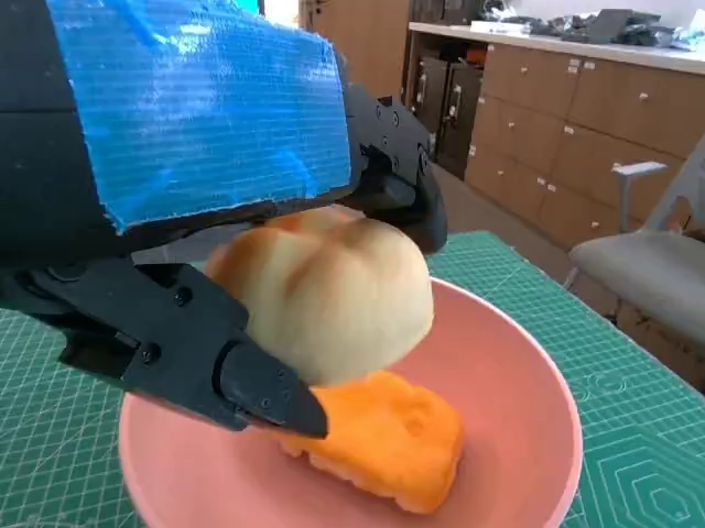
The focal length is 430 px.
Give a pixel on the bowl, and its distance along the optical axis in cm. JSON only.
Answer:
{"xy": [529, 385], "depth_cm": 22.0}

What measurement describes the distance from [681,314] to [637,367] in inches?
29.24

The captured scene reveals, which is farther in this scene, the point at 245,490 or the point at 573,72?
the point at 573,72

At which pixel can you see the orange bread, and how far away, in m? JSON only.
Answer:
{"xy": [386, 441], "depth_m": 0.209}

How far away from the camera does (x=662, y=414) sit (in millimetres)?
306

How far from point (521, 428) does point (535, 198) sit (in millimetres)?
1994

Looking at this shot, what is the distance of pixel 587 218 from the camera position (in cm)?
176.0

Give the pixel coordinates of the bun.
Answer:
[332,298]

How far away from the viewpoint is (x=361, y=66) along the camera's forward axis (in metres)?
3.197

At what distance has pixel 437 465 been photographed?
0.204 m

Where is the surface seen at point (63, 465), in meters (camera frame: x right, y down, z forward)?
(-0.167, 0.116, 0.248)

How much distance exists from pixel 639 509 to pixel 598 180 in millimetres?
1730

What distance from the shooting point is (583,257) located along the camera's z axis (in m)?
1.111

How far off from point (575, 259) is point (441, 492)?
3.589ft

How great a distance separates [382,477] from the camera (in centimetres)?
19.6

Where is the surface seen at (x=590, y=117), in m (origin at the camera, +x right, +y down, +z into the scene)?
(0.950, -0.594, 1.696)

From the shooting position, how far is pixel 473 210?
7.265ft

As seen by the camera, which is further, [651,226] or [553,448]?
[651,226]

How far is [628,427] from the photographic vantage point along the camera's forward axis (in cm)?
29.4
